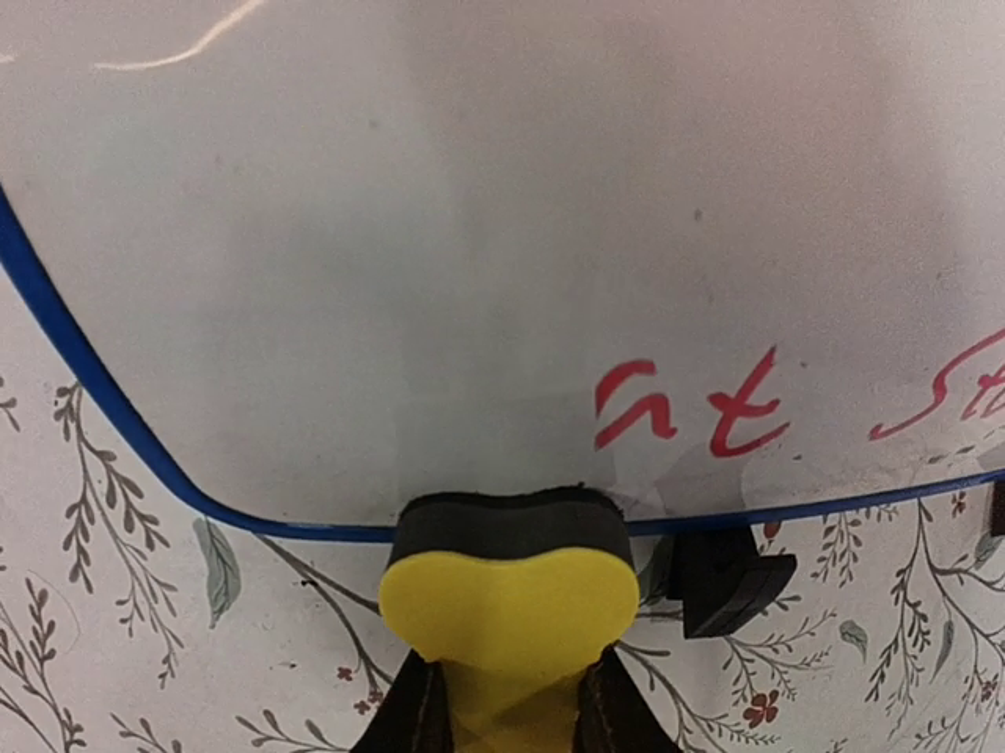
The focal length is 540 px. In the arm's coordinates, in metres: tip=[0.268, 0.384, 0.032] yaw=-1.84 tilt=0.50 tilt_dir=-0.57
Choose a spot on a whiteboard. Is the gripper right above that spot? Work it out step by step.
Whiteboard: pixel (665, 254)
Going straight down, the gripper lands at: (512, 648)
Error right in the picture ≈ 0.010 m
Error up in the picture ≈ 0.063 m
Picture right, in the arm's axes = (cos(yaw), sin(yaw)) = (cos(-1.84), sin(-1.84)) = (-0.266, -0.964)
Picture up, in the arm's axes = (-sin(yaw), cos(yaw)) = (0.964, -0.266)
Move = error right × picture right + error up × picture up = 0.010 × (-0.266, -0.964) + 0.063 × (0.964, -0.266) = (0.058, -0.026) m
Goal = tip + move = (0.268, 0.384) + (0.058, -0.026) = (0.326, 0.358) m
Length of the move = √(0.058² + (-0.026)²) = 0.064 m
Lined up (within 0.02 m)? 0.064 ≥ 0.02, so no
